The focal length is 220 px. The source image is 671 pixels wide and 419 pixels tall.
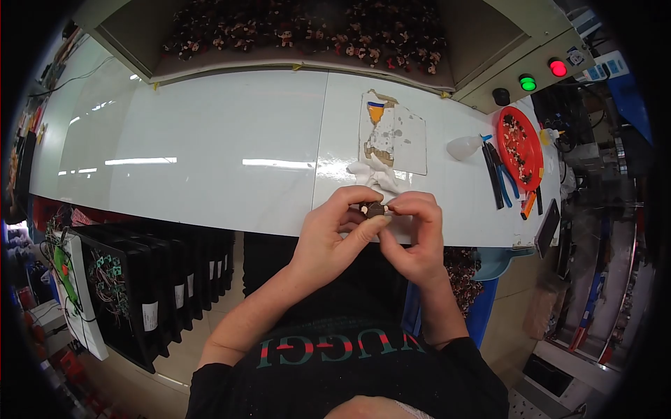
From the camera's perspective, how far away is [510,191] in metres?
0.310

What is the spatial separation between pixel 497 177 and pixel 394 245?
26.3 cm

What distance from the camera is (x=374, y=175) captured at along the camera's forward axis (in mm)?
275

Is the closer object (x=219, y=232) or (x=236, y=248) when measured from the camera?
(x=219, y=232)

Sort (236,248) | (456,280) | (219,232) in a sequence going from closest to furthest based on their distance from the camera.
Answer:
(456,280) < (219,232) < (236,248)

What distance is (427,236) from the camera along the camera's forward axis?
0.206 meters

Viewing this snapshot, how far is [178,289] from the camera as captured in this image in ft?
1.530

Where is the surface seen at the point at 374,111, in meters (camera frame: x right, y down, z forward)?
(0.060, -0.149, 0.279)

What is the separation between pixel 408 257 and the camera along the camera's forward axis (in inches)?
9.07

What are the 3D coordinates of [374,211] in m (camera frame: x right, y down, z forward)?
(0.043, -0.005, 0.220)

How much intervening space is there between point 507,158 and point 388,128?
24.7 cm

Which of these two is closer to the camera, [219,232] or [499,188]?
[499,188]

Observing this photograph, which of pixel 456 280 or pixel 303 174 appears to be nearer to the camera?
pixel 303 174

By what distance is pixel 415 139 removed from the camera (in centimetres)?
28.9

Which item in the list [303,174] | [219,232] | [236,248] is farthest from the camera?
[236,248]

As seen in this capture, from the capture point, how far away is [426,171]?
293 millimetres

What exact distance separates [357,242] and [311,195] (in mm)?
96

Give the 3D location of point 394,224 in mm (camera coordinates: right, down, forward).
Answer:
(87, 12, 293)

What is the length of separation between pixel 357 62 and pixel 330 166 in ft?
0.563

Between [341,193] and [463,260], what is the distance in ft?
2.301

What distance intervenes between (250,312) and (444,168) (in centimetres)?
35.0

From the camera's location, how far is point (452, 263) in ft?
2.206

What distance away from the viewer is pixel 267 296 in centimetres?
24.2
